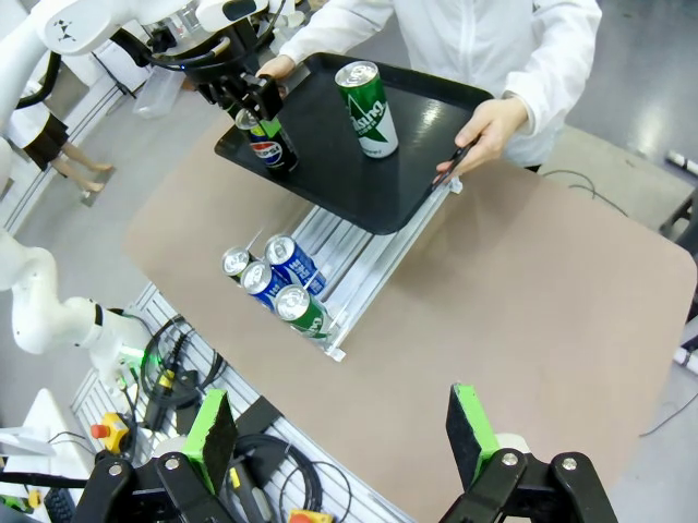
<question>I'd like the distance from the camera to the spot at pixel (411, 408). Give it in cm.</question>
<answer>56.3 centimetres</answer>
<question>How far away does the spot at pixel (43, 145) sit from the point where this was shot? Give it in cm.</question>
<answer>209.0 centimetres</answer>
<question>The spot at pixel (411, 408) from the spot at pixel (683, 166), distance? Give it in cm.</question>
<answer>191.3 centimetres</answer>
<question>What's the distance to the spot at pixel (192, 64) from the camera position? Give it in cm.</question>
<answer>33.6 centimetres</answer>
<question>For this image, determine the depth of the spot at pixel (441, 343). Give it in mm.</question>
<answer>590 millimetres</answer>
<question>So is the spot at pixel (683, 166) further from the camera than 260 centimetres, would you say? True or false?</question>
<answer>false</answer>
